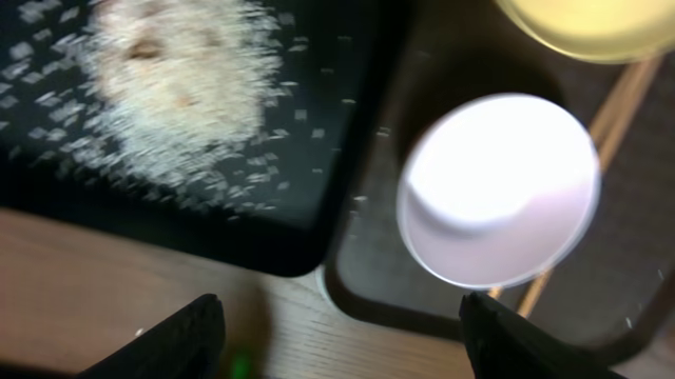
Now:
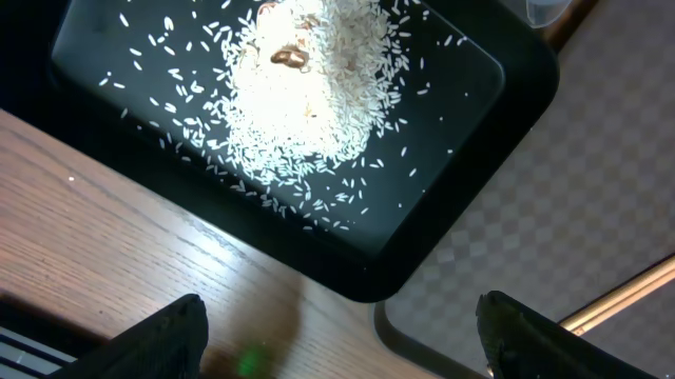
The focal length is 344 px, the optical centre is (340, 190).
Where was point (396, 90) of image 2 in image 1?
[272, 53]
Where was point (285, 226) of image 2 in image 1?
[210, 223]
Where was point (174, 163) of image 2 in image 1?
[80, 190]
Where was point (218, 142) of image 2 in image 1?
[113, 157]
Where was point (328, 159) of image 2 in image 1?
[225, 143]
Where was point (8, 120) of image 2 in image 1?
out of view
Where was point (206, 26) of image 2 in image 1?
[54, 46]
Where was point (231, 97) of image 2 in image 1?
[107, 109]
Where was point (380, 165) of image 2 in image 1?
[283, 135]
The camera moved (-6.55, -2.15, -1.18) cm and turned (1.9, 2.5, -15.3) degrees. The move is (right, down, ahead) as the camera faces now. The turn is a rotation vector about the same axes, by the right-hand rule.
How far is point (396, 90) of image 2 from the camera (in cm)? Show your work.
Match in image 1: (272, 53)
Lens distortion: small
Without the rotation = (272, 53) rotated by (-1.9, -2.5, 15.3) degrees = (294, 50)
Disparity in x = 294 - 396 = -102 px
Pixels from centre = 294 - 340 = -46 px
Depth = (focal length * move right - pixels from centre * move ahead) / disparity = (344 * (-6.55) - (-46) * (-1.18)) / (-102) = (-2253.2 - 54.28) / (-102) = -2307.48 / (-102) = 22.6 cm
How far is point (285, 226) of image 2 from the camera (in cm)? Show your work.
Match in image 1: (210, 223)
Lens distortion: small
Without the rotation = (210, 223) rotated by (-1.9, -2.5, 15.3) degrees = (187, 197)
Disparity in x = 187 - 285 = -98 px
Pixels from centre = 187 - 340 = -153 px
Depth = (focal length * move right - pixels from centre * move ahead) / disparity = (344 * (-6.55) - (-153) * (-1.18)) / (-98) = (-2253.2 - 180.54) / (-98) = -2433.74 / (-98) = 24.8 cm
